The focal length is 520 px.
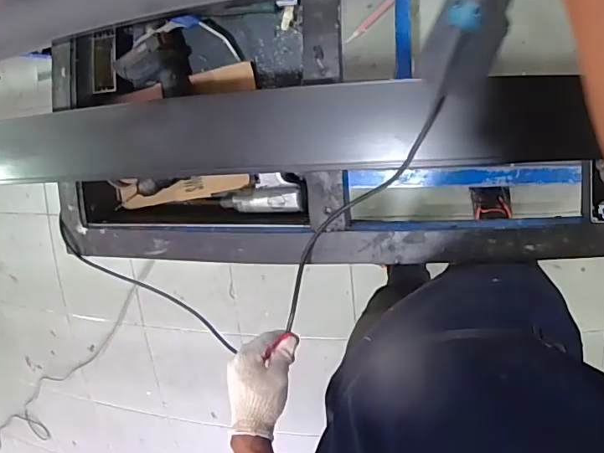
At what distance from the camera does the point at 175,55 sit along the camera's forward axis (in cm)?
79.5

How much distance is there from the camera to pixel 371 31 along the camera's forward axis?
133.2 centimetres

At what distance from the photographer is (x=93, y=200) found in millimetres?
853

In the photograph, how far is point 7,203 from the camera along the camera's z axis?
5.960 ft

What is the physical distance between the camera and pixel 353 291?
5.086ft

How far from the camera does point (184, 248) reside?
783 millimetres

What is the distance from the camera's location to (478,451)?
0.28 meters
